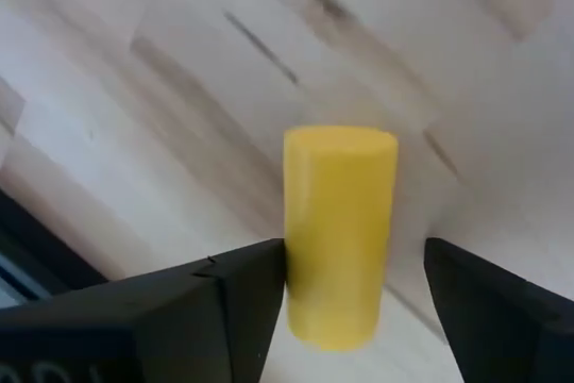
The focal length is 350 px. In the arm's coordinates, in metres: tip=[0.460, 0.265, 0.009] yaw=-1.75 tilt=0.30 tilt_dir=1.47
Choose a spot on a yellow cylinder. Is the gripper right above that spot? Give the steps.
Yellow cylinder: at (340, 234)
Going straight down, the gripper lands at: (356, 254)
Gap right in the image ≈ -0.002 m
Gap up in the image ≈ 0.014 m
Image right, in the arm's axes = (cos(yaw), sin(yaw)) = (cos(-1.75), sin(-1.75)) = (-0.178, -0.984)
Image up, in the arm's axes = (-sin(yaw), cos(yaw)) = (0.984, -0.178)
Move = gap right × image right + gap up × image up = -0.002 × (-0.178, -0.984) + 0.014 × (0.984, -0.178) = (0.014, -0.001) m
Goal = tip + move = (0.460, 0.265) + (0.014, -0.001) = (0.474, 0.264) m
Length of the move = √(0.014² + (-0.001)²) = 0.014 m
Lined up (within 0.02 m)? 0.014 < 0.02, so yes
